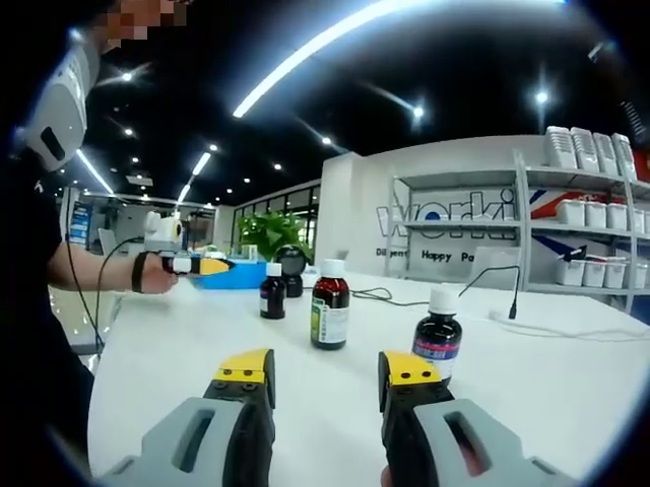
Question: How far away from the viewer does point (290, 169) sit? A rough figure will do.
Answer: About 454 cm from the camera.

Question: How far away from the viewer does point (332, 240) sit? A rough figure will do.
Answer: About 349 cm from the camera.

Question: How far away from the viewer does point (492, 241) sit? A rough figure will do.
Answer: About 200 cm from the camera.

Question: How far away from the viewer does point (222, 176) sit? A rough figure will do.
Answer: About 481 cm from the camera.

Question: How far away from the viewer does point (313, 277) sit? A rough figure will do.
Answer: About 67 cm from the camera.

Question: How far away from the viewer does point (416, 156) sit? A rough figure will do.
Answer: About 274 cm from the camera.

